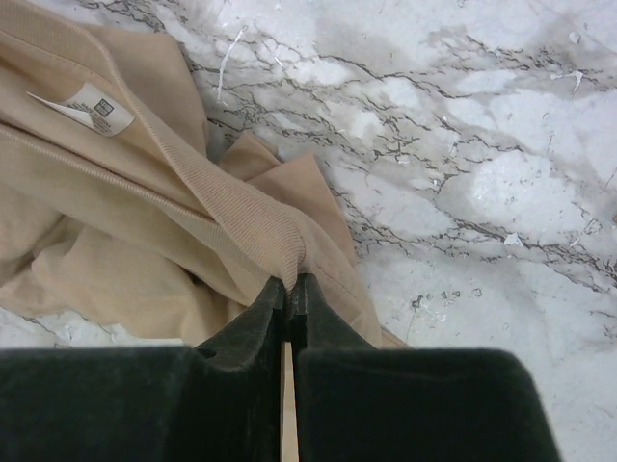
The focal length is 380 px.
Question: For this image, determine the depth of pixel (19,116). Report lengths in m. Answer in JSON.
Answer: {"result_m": 0.141}

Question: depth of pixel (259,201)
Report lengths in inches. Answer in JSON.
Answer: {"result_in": 5.8}

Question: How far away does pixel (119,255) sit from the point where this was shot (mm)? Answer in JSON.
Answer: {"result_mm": 185}

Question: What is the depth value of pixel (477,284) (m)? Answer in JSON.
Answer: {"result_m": 0.228}

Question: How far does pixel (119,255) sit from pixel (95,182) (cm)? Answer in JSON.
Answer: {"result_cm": 4.1}

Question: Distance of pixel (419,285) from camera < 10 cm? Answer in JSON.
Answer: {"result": false}

